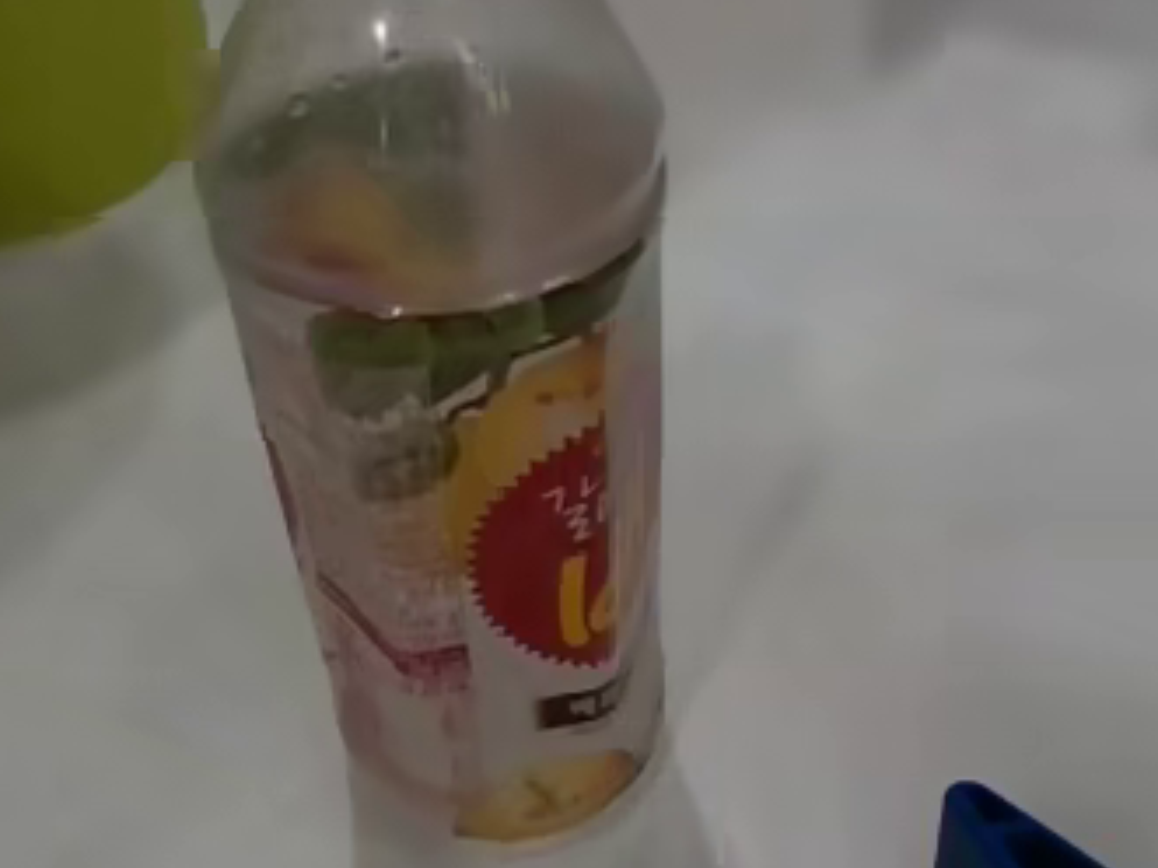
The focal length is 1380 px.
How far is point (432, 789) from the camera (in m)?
0.26
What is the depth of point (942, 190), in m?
0.42
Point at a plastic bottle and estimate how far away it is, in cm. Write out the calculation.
Location: (428, 197)
Edges: (215, 239), (655, 239)
Size in the image = 655 − 215 = 440 px
True size ≈ 6.1 cm
Depth = focal length × true size / size in the image = 1380 × 6.1 / 440 = 19.1 cm
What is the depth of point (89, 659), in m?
0.33
